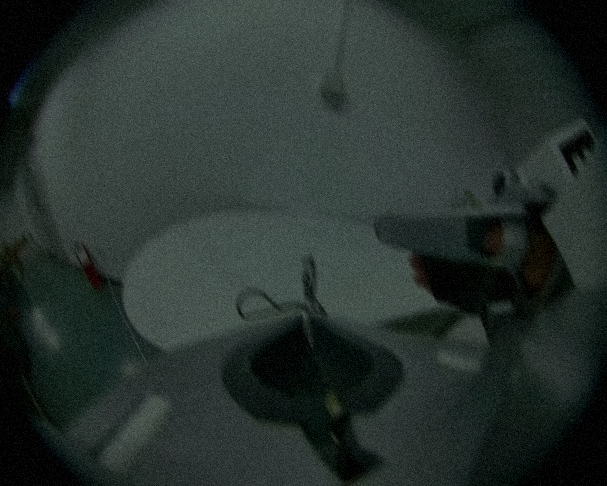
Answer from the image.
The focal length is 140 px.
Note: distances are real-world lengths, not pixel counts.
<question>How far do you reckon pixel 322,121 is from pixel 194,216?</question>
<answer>approx. 70.5 centimetres</answer>
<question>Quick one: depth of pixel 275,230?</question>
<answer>approx. 46.1 centimetres</answer>
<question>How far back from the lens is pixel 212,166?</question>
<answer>approx. 48.9 centimetres</answer>
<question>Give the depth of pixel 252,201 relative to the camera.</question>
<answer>approx. 58.9 centimetres</answer>
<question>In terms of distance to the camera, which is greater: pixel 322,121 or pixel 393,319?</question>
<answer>pixel 322,121</answer>
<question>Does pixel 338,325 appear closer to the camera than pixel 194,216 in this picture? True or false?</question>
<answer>true</answer>
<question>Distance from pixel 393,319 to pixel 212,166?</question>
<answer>approx. 76.8 centimetres</answer>
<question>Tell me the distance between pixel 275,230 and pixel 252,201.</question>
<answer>approx. 23.3 centimetres</answer>
